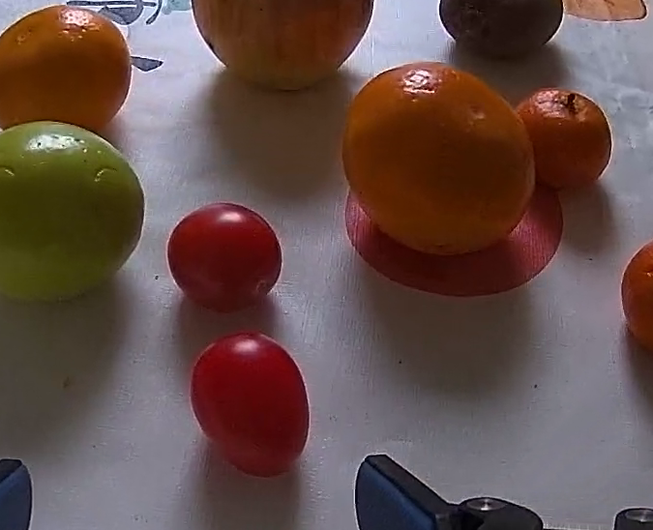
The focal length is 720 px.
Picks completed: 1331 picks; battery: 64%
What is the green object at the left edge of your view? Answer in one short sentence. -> It is a smooth, round green fruit that looks like an apple.
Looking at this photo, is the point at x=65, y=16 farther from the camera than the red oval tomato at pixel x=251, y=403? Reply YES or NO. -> YES.
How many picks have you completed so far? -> 1331 picks
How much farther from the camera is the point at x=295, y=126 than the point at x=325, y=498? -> 10.0 cm.
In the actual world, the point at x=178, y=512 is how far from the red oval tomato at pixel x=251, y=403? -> 3.6 cm.
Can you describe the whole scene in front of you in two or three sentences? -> Several round fruits are spread over a pale, printed tablecloth, including orange citrus fruits, a green fruit and two shiny red tomatoes. The largest orange fruit sits on a flat red circle, and a dark brownish fruit is partly visible at the top. Parts of my gripper show along the bottom edge.
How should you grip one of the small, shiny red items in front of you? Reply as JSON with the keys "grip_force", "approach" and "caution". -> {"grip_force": "light", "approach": "close the jaws slowly around its widest part", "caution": "the skin is smooth and can split or slip if squeezed hard"}
